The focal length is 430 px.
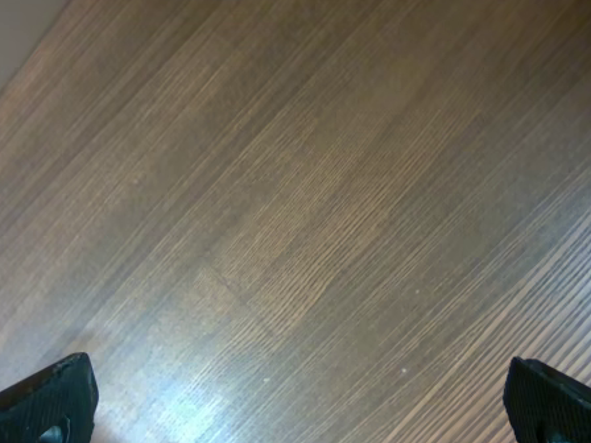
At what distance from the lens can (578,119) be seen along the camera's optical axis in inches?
13.45

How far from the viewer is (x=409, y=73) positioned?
0.371 meters

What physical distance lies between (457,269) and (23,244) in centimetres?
41.7

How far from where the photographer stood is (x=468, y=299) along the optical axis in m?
0.350

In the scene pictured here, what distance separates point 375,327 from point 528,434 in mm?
283

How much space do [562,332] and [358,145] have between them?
0.228 metres

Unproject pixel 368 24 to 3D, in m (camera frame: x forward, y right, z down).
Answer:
(0.381, 0.066, -0.178)

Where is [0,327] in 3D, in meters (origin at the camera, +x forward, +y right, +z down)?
(0.436, -0.294, 0.106)

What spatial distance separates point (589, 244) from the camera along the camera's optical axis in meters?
0.335

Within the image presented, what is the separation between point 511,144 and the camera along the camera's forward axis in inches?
13.82

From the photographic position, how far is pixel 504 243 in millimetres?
347

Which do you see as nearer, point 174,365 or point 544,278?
point 544,278

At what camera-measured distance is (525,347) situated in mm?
340

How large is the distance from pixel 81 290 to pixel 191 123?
0.194 meters

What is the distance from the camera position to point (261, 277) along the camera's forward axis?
0.386m

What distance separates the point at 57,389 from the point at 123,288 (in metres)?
0.353

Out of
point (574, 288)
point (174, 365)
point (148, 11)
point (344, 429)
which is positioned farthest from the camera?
point (148, 11)

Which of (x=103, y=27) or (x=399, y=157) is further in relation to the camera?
(x=103, y=27)

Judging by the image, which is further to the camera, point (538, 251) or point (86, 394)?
point (538, 251)

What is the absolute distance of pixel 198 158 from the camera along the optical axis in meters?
0.405

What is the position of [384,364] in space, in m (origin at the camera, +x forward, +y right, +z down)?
(0.361, 0.076, 0.121)

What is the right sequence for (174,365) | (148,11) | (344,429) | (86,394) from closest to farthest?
(86,394) → (344,429) → (174,365) → (148,11)

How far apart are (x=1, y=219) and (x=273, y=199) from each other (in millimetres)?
284
